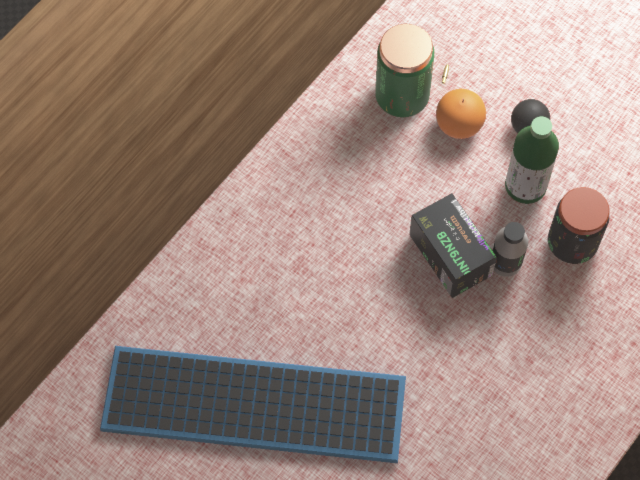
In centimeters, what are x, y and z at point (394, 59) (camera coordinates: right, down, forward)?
(11.2, -27.2, 221.4)

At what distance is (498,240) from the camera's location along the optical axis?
216.2 centimetres

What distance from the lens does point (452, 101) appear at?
7.466ft

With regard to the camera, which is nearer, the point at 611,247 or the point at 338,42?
the point at 611,247

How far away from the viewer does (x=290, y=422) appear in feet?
6.98

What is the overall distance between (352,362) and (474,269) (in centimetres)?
22.7

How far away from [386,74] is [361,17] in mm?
898

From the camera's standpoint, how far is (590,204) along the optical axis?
2.15 m

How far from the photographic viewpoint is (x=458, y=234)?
7.153 ft

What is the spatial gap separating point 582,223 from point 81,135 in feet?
2.64

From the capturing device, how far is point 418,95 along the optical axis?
7.500 ft

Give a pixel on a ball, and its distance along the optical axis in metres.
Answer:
[528, 113], 2.278 metres

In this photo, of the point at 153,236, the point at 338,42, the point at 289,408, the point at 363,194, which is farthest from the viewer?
the point at 338,42

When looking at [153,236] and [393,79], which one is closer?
[393,79]

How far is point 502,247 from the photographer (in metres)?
2.16

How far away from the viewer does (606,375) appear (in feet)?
7.11

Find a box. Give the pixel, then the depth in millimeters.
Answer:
[452,245], 2173 millimeters

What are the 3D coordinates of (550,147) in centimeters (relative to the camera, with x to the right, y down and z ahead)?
(33.7, -13.5, 214.7)

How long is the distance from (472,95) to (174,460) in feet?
2.37
